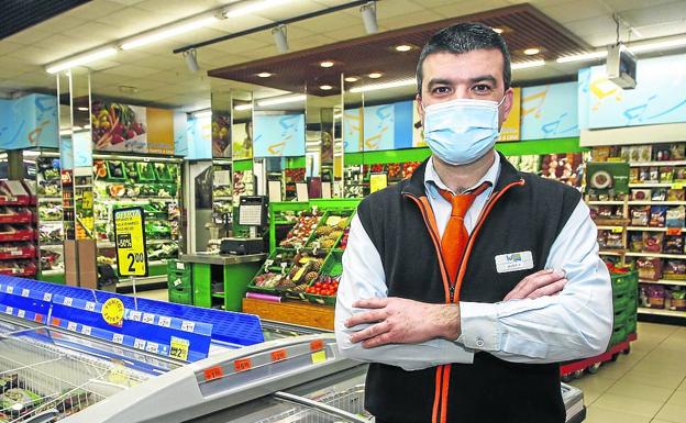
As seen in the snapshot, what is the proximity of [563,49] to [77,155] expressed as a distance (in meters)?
9.02

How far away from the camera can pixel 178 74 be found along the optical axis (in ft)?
32.6

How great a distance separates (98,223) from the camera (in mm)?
11516

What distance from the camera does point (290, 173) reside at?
515 inches

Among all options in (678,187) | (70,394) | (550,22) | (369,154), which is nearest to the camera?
(70,394)

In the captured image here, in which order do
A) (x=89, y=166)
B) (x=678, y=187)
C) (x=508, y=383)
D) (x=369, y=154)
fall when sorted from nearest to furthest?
1. (x=508, y=383)
2. (x=678, y=187)
3. (x=89, y=166)
4. (x=369, y=154)

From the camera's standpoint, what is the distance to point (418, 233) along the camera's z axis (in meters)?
1.37

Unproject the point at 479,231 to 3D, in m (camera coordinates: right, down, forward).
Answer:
(0.32, 0.05, 1.32)

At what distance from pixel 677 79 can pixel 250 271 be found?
22.1ft

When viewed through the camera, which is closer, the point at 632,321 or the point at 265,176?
the point at 632,321

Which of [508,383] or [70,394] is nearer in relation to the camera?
[508,383]

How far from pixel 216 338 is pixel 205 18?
560 centimetres

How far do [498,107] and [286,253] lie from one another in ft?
18.4

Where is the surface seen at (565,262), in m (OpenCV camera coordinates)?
(0.51, 0.12, 1.30)

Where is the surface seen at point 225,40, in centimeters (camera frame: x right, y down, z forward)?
(-163, -239, 787)

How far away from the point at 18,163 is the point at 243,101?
481 cm

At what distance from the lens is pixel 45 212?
10914 mm

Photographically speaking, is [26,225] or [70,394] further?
[26,225]

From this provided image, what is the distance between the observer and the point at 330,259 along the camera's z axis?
20.5ft

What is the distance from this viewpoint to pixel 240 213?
24.4 ft

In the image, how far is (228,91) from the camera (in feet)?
34.1

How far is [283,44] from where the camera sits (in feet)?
23.8

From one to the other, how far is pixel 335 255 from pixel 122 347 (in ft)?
13.0
